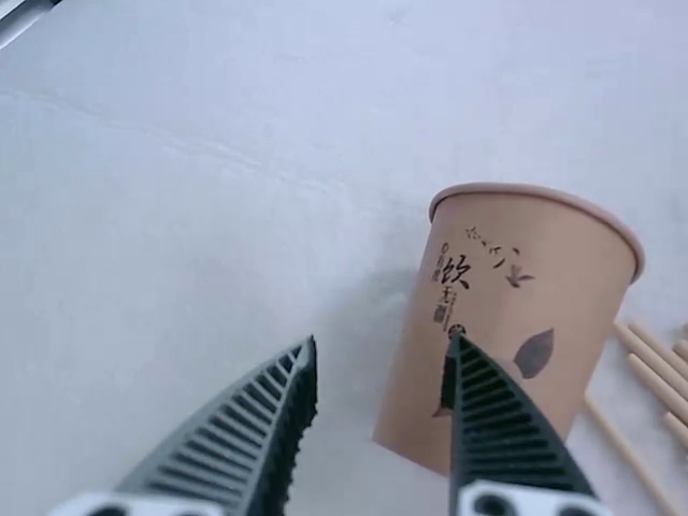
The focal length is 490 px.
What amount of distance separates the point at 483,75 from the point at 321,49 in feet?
0.273

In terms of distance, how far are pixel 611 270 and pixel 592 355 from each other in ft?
0.083

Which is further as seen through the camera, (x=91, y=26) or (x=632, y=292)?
(x=91, y=26)

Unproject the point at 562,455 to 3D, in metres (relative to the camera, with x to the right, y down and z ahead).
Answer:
(0.043, 0.038, 0.092)

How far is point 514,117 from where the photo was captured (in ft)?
0.725

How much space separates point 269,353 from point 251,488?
0.105 metres

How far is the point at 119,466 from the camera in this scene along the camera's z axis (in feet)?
0.584

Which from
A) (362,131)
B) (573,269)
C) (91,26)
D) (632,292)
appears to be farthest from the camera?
(91,26)

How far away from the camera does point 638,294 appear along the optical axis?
180mm

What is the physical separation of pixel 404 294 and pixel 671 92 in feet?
0.495

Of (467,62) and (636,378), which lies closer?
(636,378)

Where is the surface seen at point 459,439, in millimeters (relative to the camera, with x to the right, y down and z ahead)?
(26, 38, 100)

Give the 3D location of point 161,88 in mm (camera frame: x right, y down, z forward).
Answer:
(-90, -86, 259)

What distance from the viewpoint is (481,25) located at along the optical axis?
0.248 m

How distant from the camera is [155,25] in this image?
0.282 meters

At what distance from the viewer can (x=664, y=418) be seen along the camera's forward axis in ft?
0.525

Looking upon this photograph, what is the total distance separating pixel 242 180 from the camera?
0.226 metres

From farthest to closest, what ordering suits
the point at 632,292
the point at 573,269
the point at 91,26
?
1. the point at 91,26
2. the point at 632,292
3. the point at 573,269

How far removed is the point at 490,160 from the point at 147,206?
0.156m

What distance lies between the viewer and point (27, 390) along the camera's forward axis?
0.640 ft

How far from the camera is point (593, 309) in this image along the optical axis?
13.9cm

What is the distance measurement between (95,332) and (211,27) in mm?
177
